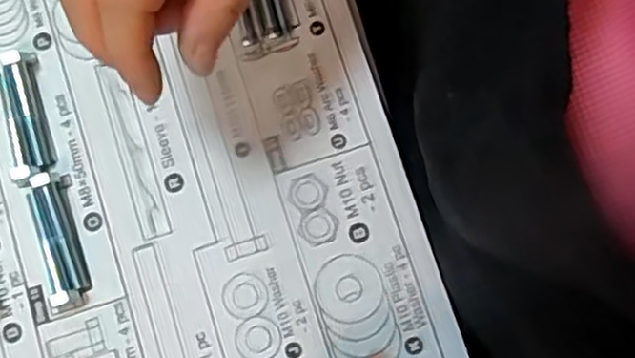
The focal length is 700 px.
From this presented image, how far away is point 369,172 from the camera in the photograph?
32.5 cm

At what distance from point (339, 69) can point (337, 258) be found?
0.088 m

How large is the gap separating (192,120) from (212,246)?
0.060 meters

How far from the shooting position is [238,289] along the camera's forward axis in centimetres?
31.7

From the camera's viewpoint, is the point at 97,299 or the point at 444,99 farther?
the point at 97,299

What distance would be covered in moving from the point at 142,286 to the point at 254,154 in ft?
0.262

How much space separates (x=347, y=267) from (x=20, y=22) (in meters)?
0.196

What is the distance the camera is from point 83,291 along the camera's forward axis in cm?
31.4

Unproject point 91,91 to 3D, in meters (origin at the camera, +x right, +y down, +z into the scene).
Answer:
(-0.109, -0.042, 0.332)

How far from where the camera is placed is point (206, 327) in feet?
1.034

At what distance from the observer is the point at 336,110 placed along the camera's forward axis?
32.9 centimetres

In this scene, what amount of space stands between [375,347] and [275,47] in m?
0.145

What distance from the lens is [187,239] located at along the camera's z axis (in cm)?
32.1

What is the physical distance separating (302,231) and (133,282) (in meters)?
0.081

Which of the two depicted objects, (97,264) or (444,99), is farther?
(97,264)

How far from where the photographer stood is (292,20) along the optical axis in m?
0.335

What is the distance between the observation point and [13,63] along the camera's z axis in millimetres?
318

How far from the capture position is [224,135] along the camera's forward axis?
0.327 meters

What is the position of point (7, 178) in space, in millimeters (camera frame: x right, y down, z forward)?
(-146, 0, 321)

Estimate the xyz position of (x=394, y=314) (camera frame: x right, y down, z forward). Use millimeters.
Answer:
(33, 60, 315)
